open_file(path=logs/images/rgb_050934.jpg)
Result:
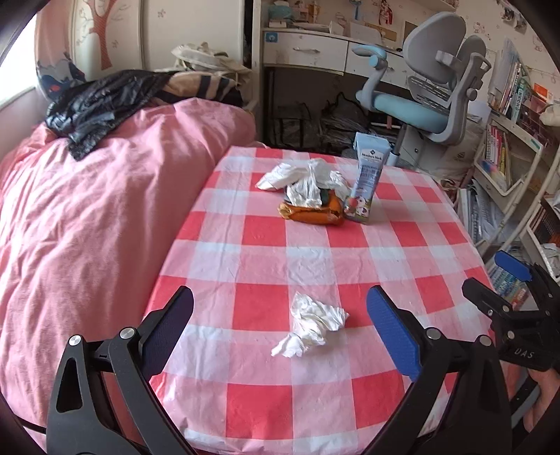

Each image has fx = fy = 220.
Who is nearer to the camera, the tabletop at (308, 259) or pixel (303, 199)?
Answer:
the tabletop at (308, 259)
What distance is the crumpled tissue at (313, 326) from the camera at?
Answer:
18.5 centimeters
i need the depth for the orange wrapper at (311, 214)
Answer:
29.2 centimeters
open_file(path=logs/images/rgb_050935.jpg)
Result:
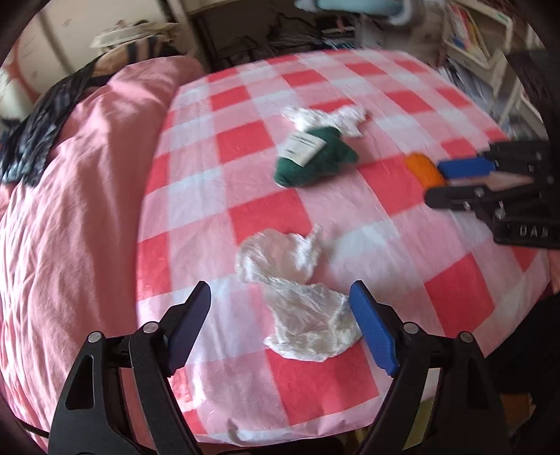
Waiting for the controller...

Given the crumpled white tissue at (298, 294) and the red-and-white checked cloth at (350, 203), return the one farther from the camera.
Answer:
the red-and-white checked cloth
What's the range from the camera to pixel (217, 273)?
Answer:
14.6 centimeters
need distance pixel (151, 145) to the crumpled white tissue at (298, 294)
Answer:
26.2 centimeters
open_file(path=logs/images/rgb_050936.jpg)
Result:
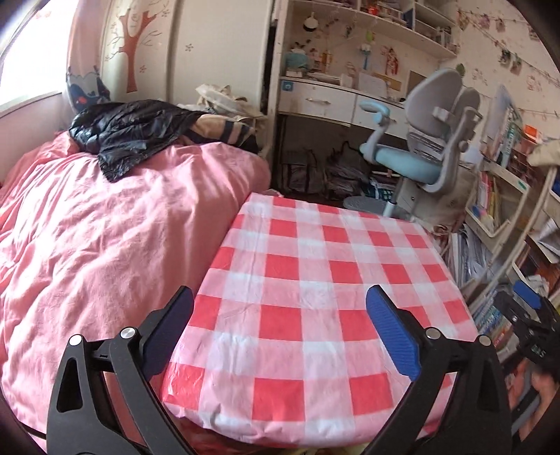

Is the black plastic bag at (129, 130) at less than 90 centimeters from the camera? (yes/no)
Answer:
yes
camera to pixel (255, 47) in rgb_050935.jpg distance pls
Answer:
96.9 centimeters
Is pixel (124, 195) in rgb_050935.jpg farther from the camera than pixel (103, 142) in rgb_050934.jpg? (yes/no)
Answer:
no
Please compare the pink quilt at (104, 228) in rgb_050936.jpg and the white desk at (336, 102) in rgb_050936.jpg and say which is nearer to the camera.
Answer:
the pink quilt
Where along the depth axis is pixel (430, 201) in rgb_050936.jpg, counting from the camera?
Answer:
91.8 centimeters
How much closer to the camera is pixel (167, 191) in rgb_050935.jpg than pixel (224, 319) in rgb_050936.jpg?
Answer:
7.0 centimeters
